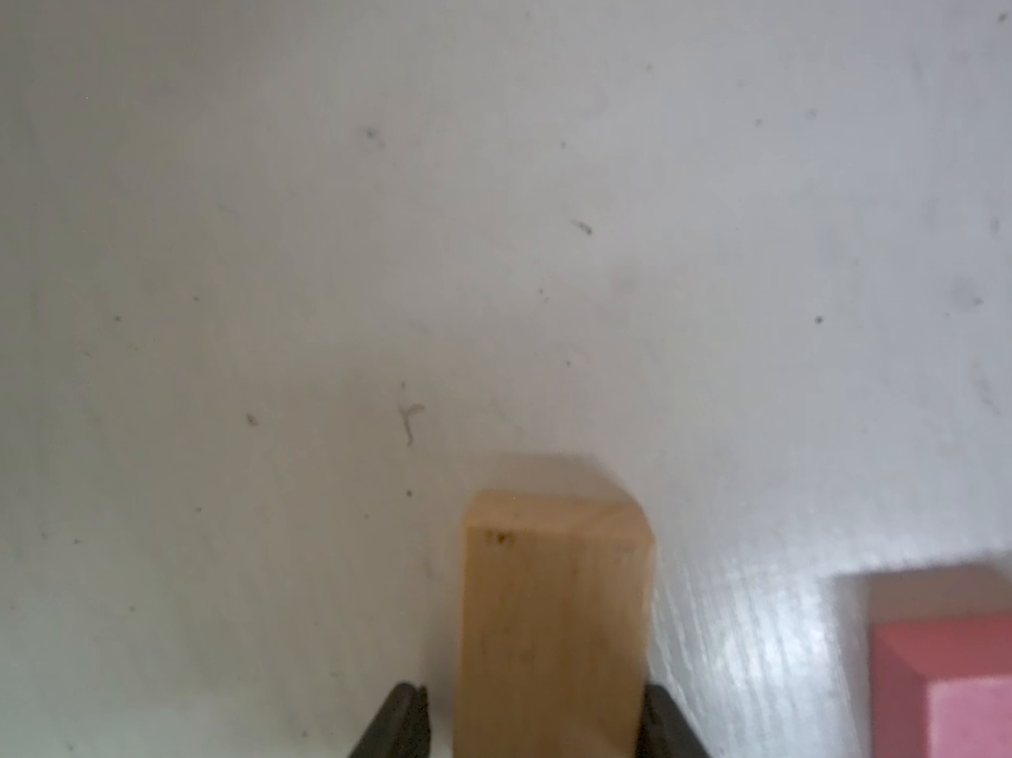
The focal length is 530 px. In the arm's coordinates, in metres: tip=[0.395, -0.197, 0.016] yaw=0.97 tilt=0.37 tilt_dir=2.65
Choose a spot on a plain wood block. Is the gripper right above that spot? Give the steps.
Plain wood block: at (550, 638)
Where the gripper would land: (532, 711)
Offset right in the image ≈ 0.003 m
Offset up in the image ≈ 0.022 m
Image right, in the arm's axes = (cos(yaw), sin(yaw)) = (cos(0.97), sin(0.97)) = (0.565, 0.825)
Image up, in the arm's axes = (-sin(yaw), cos(yaw)) = (-0.825, 0.565)
Move = offset right · image right + offset up · image up = 0.003 · (0.565, 0.825) + 0.022 · (-0.825, 0.565) = (-0.016, 0.015) m
Target = tip + move = (0.395, -0.197) + (-0.016, 0.015) = (0.379, -0.182) m
Distance to move = √((-0.016)² + 0.015²) = 0.022 m
Lined up (within 0.02 m)? 0.022 ≥ 0.02, so no
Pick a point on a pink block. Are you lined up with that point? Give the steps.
Pink block: at (1002, 744)
Where the gripper would land: (532, 711)
Offset right in the image ≈ 0.071 m
Offset up in the image ≈ 0.005 m, after correcting for the viewing angle (in raw pixels, the point is below the landing spot)
Image right, in the arm's axes = (cos(yaw), sin(yaw)) = (cos(0.97), sin(0.97)) = (0.565, 0.825)
Image up, in the arm's axes = (-sin(yaw), cos(yaw)) = (-0.825, 0.565)
Move = offset right · image right + offset up · image up = 0.071 · (0.565, 0.825) + 0.005 · (-0.825, 0.565) = (0.036, 0.061) m
Target = tip + move = (0.395, -0.197) + (0.036, 0.061) = (0.431, -0.136) m
Distance to move = √(0.036² + 0.061²) = 0.071 m
Lined up (within 0.02 m)? 0.071 ≥ 0.02, so no
